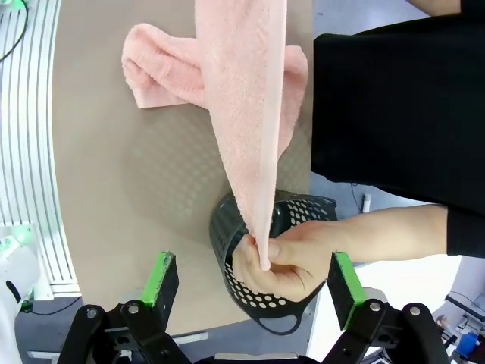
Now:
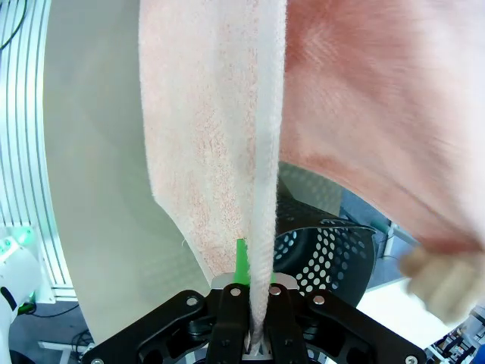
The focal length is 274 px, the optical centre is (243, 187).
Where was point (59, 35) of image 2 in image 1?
[67, 47]
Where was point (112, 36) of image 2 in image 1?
[114, 51]
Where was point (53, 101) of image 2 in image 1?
[61, 106]
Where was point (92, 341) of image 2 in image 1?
hidden
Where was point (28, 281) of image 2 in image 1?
[28, 276]
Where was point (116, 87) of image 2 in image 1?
[118, 95]
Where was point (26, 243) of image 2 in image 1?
[25, 241]
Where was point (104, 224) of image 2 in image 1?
[107, 214]
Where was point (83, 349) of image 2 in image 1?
hidden
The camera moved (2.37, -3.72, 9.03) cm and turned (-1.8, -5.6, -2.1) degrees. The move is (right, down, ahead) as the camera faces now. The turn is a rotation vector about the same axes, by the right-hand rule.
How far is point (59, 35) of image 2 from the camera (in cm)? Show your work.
Match in image 1: (67, 47)
Lens distortion: too large to triangulate
Depth ≈ 35.3 cm
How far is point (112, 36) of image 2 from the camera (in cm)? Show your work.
Match in image 1: (114, 51)
Lens distortion: too large to triangulate
Depth ≈ 38.5 cm
